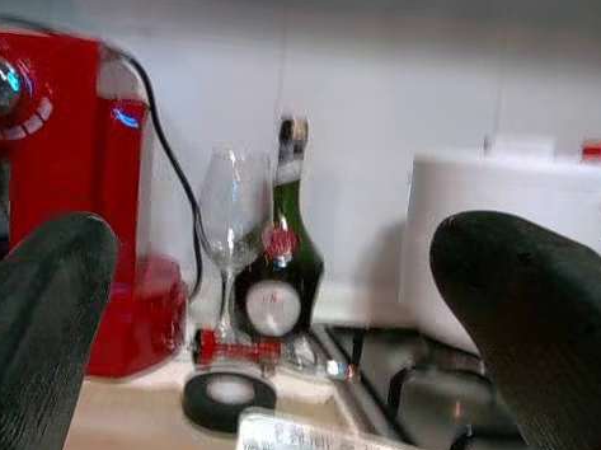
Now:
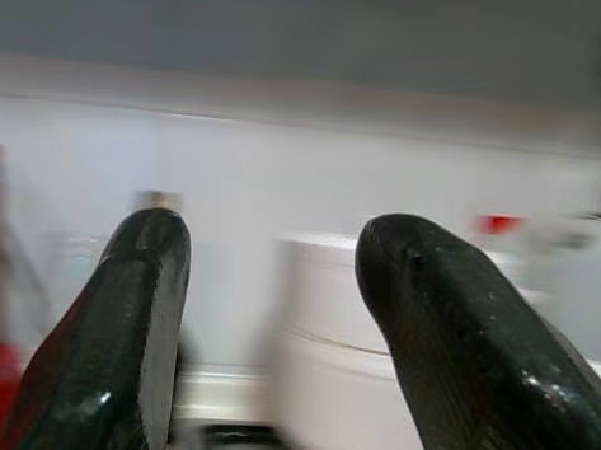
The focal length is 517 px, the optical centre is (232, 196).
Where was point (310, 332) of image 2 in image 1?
hidden
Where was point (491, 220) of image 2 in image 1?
[590, 146]
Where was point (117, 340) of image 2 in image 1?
on the gripper
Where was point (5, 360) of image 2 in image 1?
[165, 265]
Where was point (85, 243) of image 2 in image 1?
[243, 162]
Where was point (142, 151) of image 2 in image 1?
[267, 82]
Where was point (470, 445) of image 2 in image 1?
on the gripper
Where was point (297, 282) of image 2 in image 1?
[440, 194]
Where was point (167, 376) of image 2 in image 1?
on the gripper
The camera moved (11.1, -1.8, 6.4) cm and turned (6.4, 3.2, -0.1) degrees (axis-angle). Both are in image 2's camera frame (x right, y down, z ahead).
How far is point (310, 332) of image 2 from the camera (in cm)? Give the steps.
Same point in image 1: hidden, so can't triangulate
Depth ≈ 39.4 cm
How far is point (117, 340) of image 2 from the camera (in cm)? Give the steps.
Same point in image 1: it moves with the camera, so can't triangulate
Depth ≈ 5.9 cm
